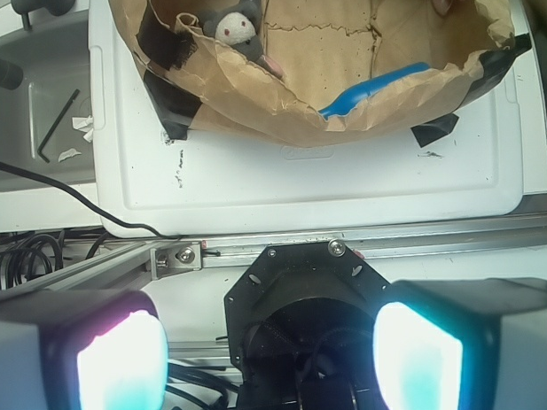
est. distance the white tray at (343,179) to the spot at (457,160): 0.120 m
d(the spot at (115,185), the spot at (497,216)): 0.403 m
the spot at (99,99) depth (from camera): 0.302 m
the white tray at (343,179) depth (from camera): 0.300 m
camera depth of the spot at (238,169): 0.301 m
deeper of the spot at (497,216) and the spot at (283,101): the spot at (497,216)
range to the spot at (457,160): 0.301 m
